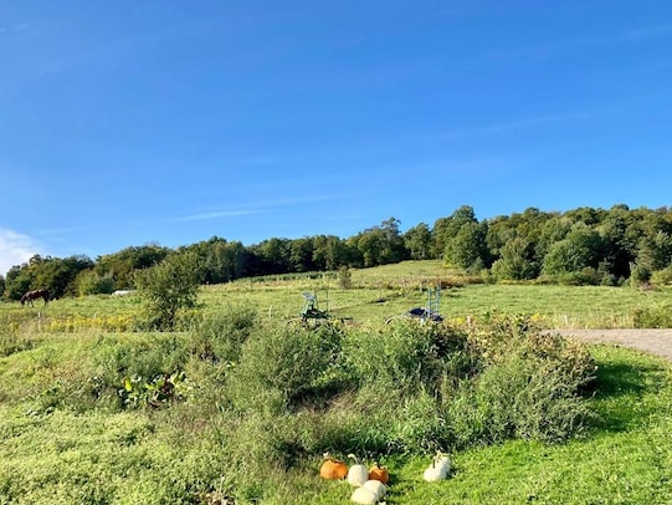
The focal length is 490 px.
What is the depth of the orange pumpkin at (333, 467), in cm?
536.3
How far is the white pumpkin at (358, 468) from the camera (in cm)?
509.8
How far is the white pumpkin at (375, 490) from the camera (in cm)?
484.8
